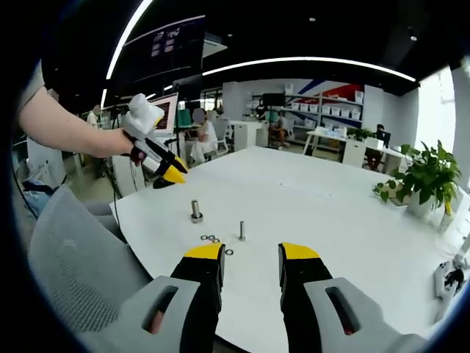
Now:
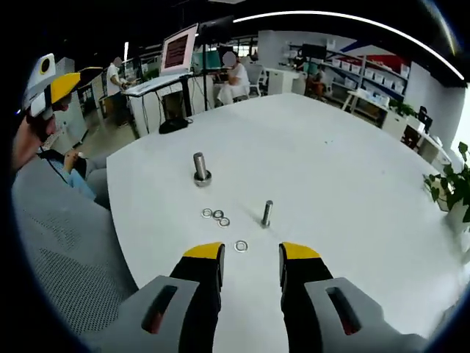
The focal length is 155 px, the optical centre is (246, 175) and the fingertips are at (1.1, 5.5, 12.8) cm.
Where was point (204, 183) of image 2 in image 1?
[198, 220]
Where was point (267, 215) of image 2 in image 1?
[242, 231]
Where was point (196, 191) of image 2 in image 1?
[193, 226]
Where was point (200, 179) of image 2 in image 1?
[196, 217]
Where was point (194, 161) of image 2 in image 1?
[192, 205]
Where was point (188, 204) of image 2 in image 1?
[187, 235]
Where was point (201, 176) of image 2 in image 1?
[196, 215]
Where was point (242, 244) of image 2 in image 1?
[229, 250]
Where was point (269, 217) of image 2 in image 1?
[243, 233]
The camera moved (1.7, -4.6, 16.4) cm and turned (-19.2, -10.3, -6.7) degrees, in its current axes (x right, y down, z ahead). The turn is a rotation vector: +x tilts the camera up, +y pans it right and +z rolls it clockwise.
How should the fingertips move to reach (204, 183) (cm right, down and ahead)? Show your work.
Same point in image 1: (198, 220)
Lens distortion: too large to triangulate
Estimated depth ≈ 29.5 cm
Right of the camera ≈ -8.3 cm
Down from the camera ≈ 1.5 cm
Offset = (right, down, depth) - fingertips = (-8.3, 1.5, 29.5) - (1.1, 5.5, 12.8) = (-9.4, -4.0, 16.7) cm
Between the fingers? no
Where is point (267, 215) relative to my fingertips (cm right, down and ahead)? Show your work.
Same point in image 1: (242, 231)
Lens distortion: too large to triangulate
Estimated depth ≈ 21.6 cm
Right of the camera = (x - centre x) * depth / focal length = (267 - 246) * 21.6 / 155 = 2.9 cm
Down from the camera = (y - centre y) * depth / focal length = (215 - 175) * 21.6 / 155 = 5.6 cm
Offset = (right, down, depth) - fingertips = (2.9, 5.6, 21.6) - (1.1, 5.5, 12.8) = (1.8, 0.1, 8.8) cm
Between the fingers? no
